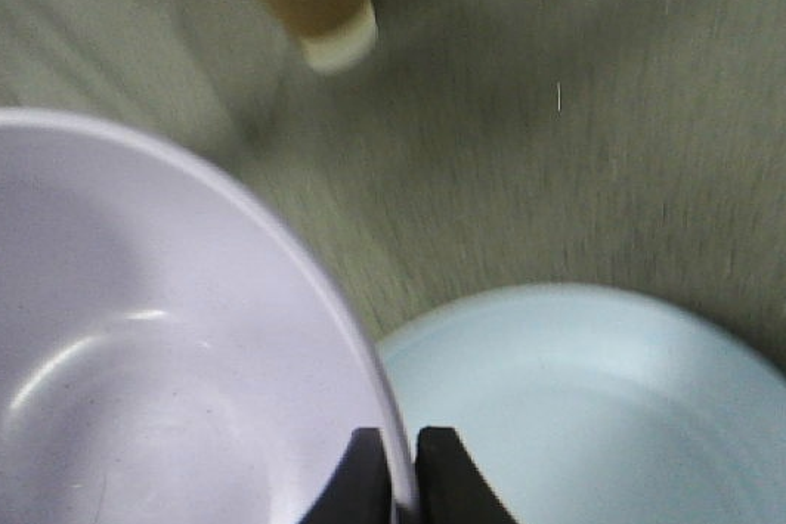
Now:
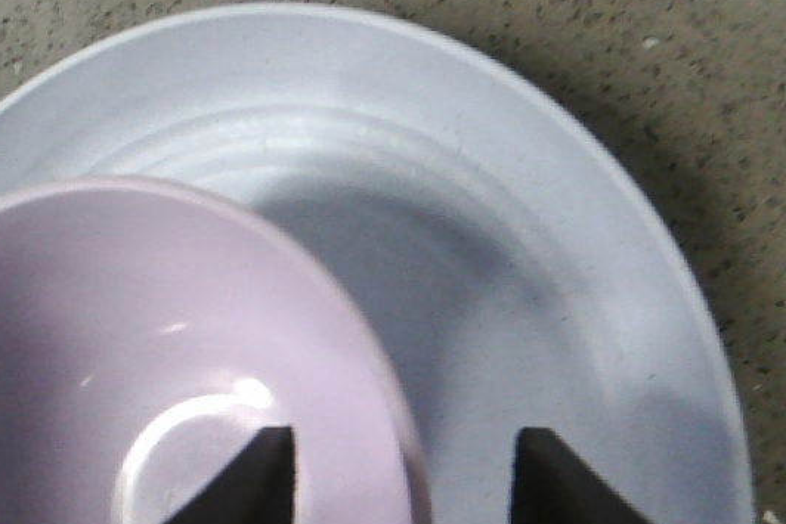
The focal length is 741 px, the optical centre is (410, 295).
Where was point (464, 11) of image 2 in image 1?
[662, 287]
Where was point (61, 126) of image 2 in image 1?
[441, 350]
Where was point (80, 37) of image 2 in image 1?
[433, 306]
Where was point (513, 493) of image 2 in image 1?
on the gripper
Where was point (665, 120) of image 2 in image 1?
out of view
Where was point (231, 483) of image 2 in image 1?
on the gripper
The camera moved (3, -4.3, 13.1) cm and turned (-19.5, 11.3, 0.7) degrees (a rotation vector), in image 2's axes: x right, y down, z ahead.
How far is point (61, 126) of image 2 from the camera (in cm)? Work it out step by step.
Match in image 1: (441, 350)
Lens distortion: small
Without the rotation = (441, 350) rotated by (19.5, -11.3, -0.7) degrees = (290, 92)
Parallax in x = 290 - 61 = 229 px
Pixels from centre = 290 - 410 = -120 px
Depth = (focal length * move right - pixels from centre * move ahead) / parallax = (741 * 3 - (-120) * 13.1) / 229 = (2223 - (-1572)) / 229 = 3795 / 229 = 16.6 cm
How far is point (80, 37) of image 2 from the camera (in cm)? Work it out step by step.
Match in image 1: (433, 306)
Lens distortion: small
Without the rotation = (433, 306) rotated by (19.5, -11.3, -0.7) degrees = (280, 43)
Parallax in x = 280 - 80 = 200 px
Pixels from centre = 280 - 410 = -130 px
Depth = (focal length * move right - pixels from centre * move ahead) / parallax = (741 * 3 - (-130) * 13.1) / 200 = (2223 - (-1703)) / 200 = 3926 / 200 = 19.6 cm
